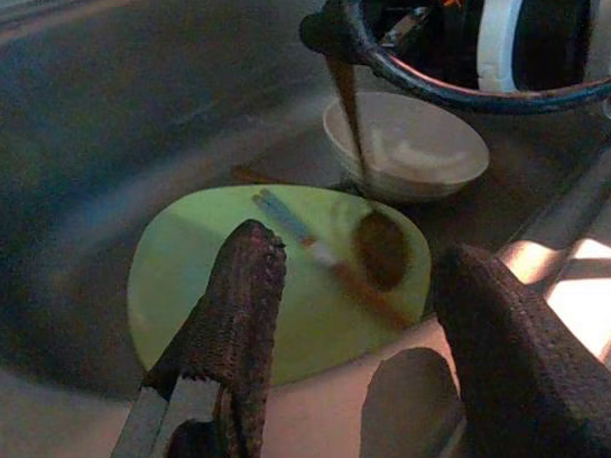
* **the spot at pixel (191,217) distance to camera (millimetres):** 360
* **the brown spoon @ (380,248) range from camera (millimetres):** 340
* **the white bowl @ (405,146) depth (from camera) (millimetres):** 419
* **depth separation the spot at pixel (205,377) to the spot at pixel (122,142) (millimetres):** 317
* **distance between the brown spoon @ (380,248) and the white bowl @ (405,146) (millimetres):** 126
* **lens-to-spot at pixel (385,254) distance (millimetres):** 335
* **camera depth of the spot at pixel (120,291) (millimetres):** 321
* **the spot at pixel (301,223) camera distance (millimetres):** 356
